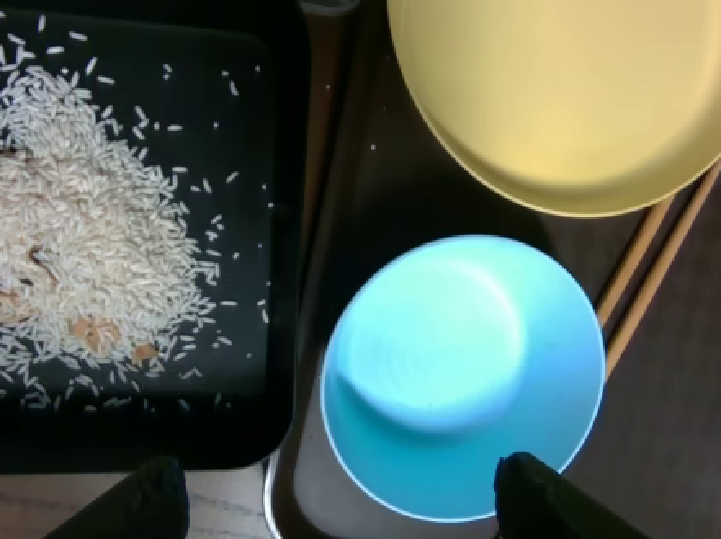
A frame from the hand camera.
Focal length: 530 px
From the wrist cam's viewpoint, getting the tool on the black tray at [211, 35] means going up.
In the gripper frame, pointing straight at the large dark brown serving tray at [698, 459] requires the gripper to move down.
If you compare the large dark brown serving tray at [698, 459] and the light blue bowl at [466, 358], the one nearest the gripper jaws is the light blue bowl.
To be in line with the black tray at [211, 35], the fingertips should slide 5.2 centimeters left.
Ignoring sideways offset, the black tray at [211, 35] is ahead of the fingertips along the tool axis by 17.3 centimeters.
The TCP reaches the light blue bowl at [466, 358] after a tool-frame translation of 6.4 centimeters right, 7.0 centimeters down and 14.9 centimeters forward.
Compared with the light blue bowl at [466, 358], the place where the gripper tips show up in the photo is lower.
